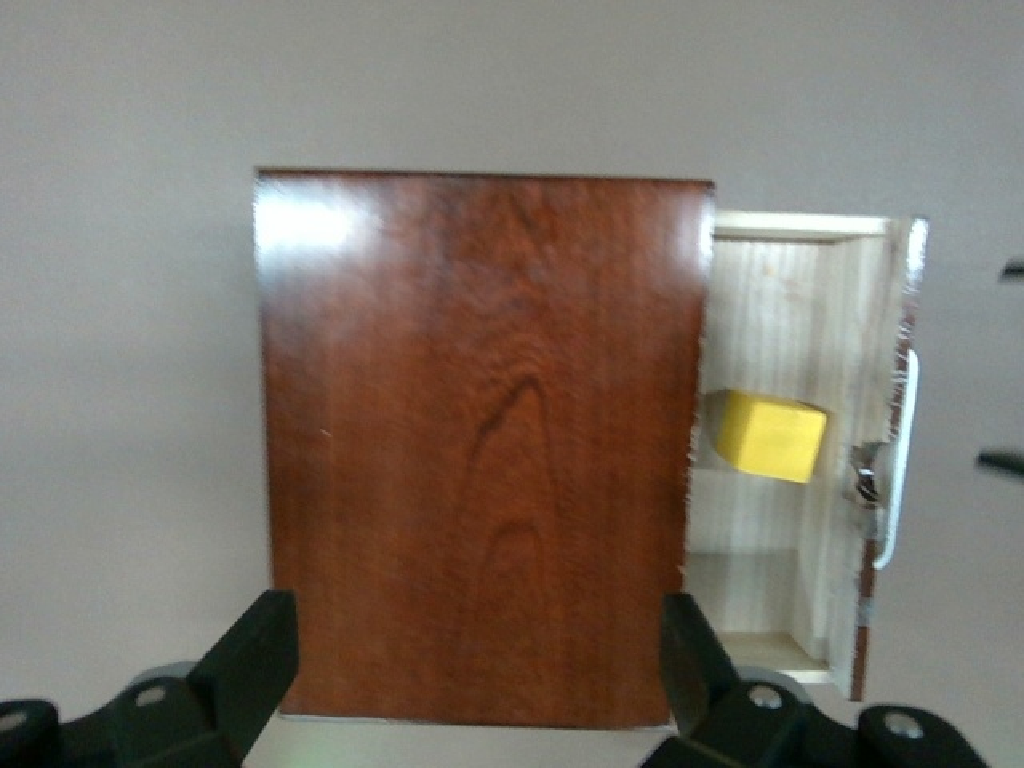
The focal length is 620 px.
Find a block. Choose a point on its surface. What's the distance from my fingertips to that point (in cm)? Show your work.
Where the fingertips would meet: at (478, 625), depth ≈ 16.4 cm
Block: at (770, 436), depth ≈ 40.9 cm
Ahead = object depth − fingertip depth = 40.9 − 16.4 = 24.5 cm
Right of the fingertips ≈ 17.8 cm
Down from the fingertips ≈ -3.2 cm
Total distance = √(ahead² + right² + down²) = √(24.5² + 17.8² + (-3.2)²) = 30.5 cm
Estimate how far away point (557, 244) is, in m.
0.350
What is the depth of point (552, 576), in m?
0.383
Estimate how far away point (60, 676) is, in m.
0.636
